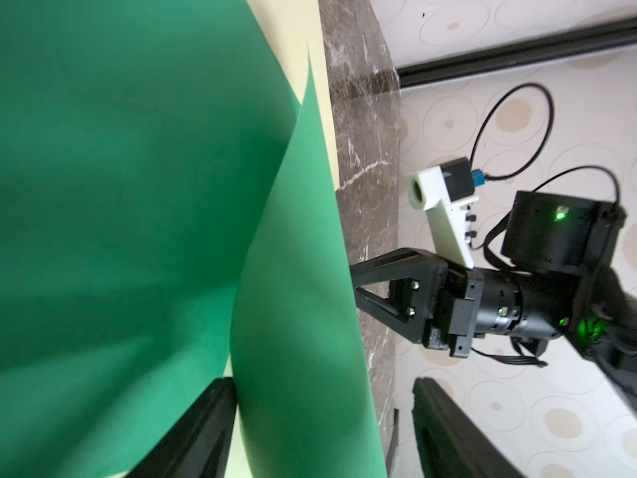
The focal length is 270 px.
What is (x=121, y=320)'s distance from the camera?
8.9 cm

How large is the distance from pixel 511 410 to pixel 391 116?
0.608m

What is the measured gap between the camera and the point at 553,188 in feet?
1.608

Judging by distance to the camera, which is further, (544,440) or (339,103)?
(544,440)

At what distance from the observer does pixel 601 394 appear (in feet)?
1.586

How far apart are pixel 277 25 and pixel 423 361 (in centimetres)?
65.9

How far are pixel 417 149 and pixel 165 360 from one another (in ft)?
1.974

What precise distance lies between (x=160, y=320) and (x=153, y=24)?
0.325ft

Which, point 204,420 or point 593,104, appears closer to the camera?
point 204,420

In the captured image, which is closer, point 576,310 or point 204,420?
point 204,420

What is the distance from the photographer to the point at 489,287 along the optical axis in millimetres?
212

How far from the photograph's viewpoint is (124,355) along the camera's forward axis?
9.0 centimetres

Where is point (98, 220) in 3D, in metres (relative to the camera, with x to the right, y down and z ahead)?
(-0.066, -0.005, 0.082)

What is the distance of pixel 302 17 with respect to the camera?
185mm

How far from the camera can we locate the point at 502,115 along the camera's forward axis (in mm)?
514

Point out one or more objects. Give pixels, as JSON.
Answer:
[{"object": "curled-up green sheet", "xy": [299, 290]}]

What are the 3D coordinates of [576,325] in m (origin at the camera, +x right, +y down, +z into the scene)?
(0.199, 0.062, 0.202)

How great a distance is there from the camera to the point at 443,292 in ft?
0.680
